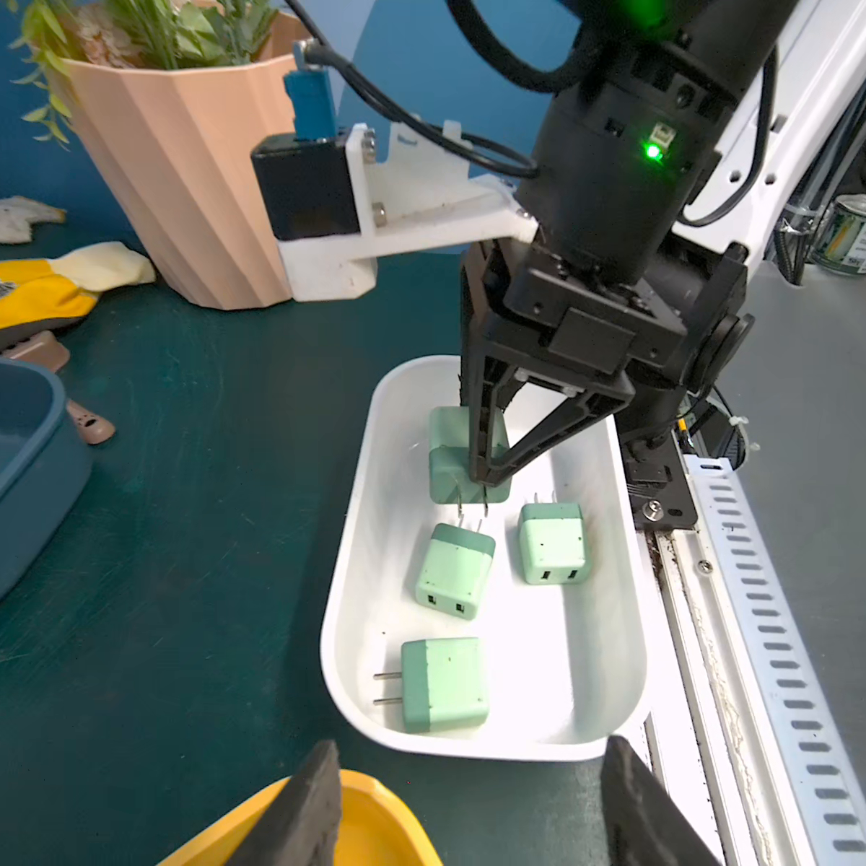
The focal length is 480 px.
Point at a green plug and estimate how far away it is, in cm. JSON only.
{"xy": [549, 521], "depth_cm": 30.7}
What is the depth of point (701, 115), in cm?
15.3
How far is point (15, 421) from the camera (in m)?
0.340
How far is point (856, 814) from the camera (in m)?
0.252
